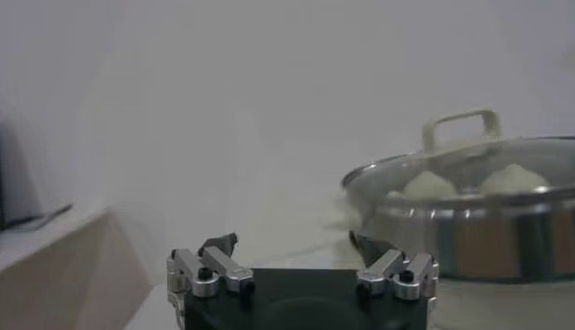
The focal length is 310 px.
- relative depth the spot at pixel (219, 123) wrt the spot at pixel (19, 238): 17.4 centimetres
- camera range to the spot at pixel (115, 152): 67.4 centimetres
- depth to the spot at pixel (268, 13): 66.4 centimetres
- range to the spot at pixel (260, 251): 71.4 centimetres
- the spot at pixel (209, 128) distance from viewpoint: 68.1 centimetres
- camera depth of the spot at pixel (197, 124): 67.9 centimetres
